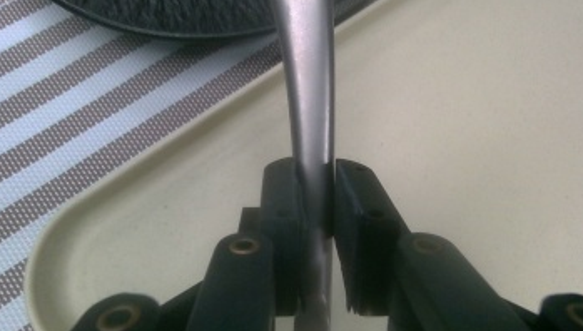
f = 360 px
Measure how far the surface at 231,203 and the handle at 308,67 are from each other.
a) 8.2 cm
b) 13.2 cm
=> a) 8.2 cm
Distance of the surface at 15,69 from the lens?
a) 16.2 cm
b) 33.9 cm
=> a) 16.2 cm
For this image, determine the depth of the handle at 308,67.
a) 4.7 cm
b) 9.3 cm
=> b) 9.3 cm
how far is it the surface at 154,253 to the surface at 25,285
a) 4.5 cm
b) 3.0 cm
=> a) 4.5 cm
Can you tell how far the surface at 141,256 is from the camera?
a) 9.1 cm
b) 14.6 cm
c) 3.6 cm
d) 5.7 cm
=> b) 14.6 cm
